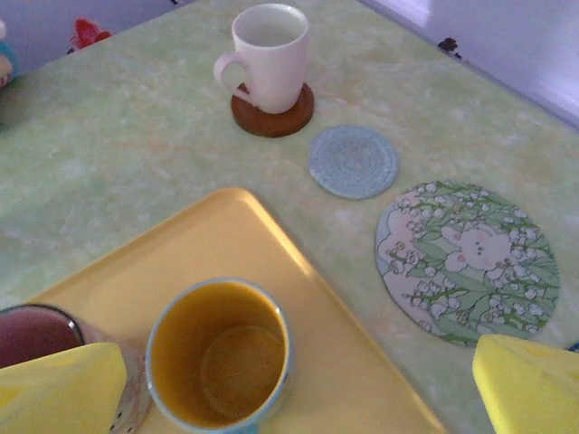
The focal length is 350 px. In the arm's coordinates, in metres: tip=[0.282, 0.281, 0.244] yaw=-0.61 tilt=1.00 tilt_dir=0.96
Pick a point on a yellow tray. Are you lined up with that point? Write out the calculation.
Yellow tray: at (227, 235)
Going straight down, the gripper lands at: (301, 412)
Gap right in the image ≈ -0.072 m
Gap up in the image ≈ 0.163 m
Image right, in the arm's axes = (cos(yaw), sin(yaw)) = (cos(-0.61), sin(-0.61)) = (0.820, -0.573)
Image up, in the arm's axes = (-sin(yaw), cos(yaw)) = (0.573, 0.820)
Move = gap right × image right + gap up × image up = -0.072 × (0.820, -0.573) + 0.163 × (0.573, 0.820) = (0.034, 0.175) m
Goal = tip + move = (0.282, 0.281) + (0.034, 0.175) = (0.316, 0.456) m
Distance to move = √(0.034² + 0.175²) = 0.178 m
Lined up (within 0.02 m)? 0.178 ≥ 0.02, so no
